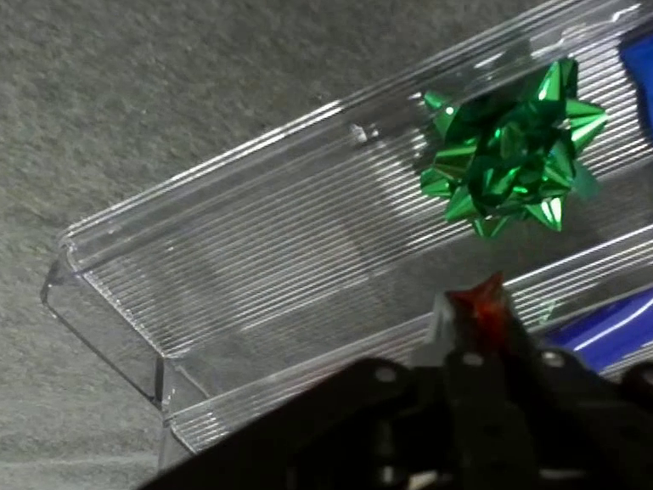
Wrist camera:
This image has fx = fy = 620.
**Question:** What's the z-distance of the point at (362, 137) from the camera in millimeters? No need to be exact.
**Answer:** ~236 mm

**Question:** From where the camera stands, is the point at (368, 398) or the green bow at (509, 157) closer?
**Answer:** the point at (368, 398)

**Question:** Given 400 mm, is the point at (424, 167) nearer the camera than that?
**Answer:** yep

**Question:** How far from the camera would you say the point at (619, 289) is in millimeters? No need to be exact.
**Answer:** ~242 mm

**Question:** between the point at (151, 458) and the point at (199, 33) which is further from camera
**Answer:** the point at (151, 458)

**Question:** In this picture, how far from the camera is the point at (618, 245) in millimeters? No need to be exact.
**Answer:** ~232 mm

